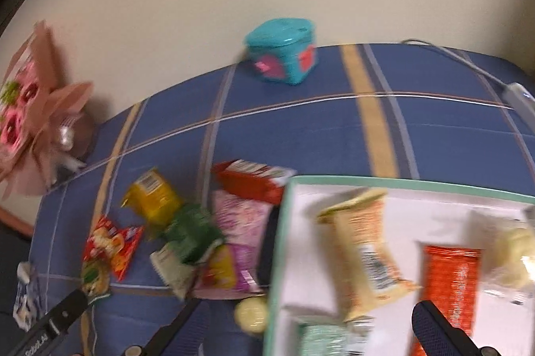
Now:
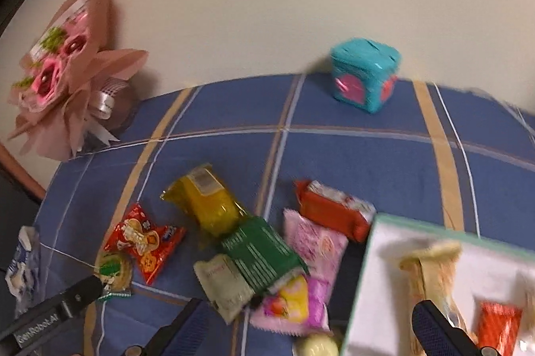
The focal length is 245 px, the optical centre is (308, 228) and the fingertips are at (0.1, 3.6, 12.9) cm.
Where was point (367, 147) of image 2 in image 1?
[290, 118]
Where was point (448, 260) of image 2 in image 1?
[374, 208]
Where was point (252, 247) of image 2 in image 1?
[182, 230]
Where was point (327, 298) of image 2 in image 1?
[254, 262]
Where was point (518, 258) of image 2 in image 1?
[469, 198]
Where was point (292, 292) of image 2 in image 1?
[219, 261]
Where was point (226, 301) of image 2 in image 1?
[177, 281]
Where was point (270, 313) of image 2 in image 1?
[206, 284]
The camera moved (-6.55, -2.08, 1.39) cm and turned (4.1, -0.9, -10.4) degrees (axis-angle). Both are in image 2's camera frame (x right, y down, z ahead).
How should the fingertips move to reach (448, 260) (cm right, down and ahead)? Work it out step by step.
Match in image 1: (374, 208)
Lens distortion: too large to triangulate
Depth ≈ 17.8 cm
Right of the camera ≈ 11.6 cm
Down from the camera ≈ 2.6 cm
Offset = (right, down, depth) − fingertips = (11.6, 2.6, 17.8) − (0.1, 3.6, 12.9) = (11.5, -1.0, 4.9) cm
Would the fingertips close on that exact spot? no
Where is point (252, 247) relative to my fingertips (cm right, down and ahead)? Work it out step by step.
Match in image 1: (182, 230)
Lens distortion: too large to triangulate
Depth ≈ 18.6 cm
Right of the camera ≈ -4.4 cm
Down from the camera ≈ 1.5 cm
Offset = (right, down, depth) − fingertips = (-4.4, 1.5, 18.6) − (0.1, 3.6, 12.9) = (-4.5, -2.1, 5.7) cm
Would the fingertips close on that exact spot? no
